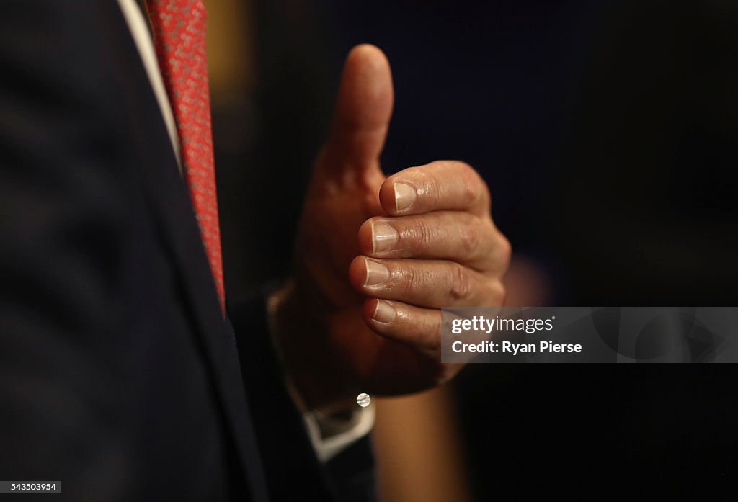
In terms of distance from the camera, does the shirt cuff exceed point (x=179, y=337)? Yes or no?

yes

Give the depth of point (x=477, y=349) relative to the camera.

around 204 mm

in the picture how much farther away point (x=320, y=377) is than point (x=60, y=168)

around 133 mm

Give me the direct distance from the shirt cuff at (x=323, y=422) to point (x=320, y=377).

around 24 mm

need distance point (x=60, y=168) to point (x=477, y=349)

around 126 mm

